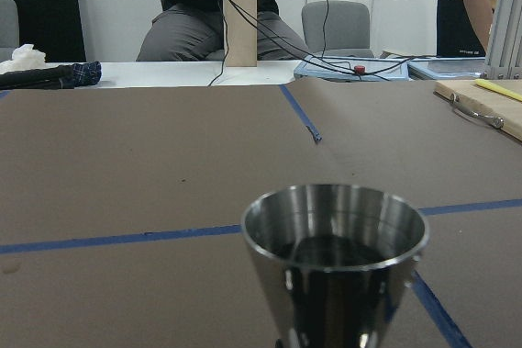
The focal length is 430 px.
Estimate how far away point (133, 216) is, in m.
0.324
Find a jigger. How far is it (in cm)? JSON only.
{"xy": [335, 250], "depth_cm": 14.0}
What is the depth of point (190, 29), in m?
1.460
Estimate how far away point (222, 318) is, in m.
0.233
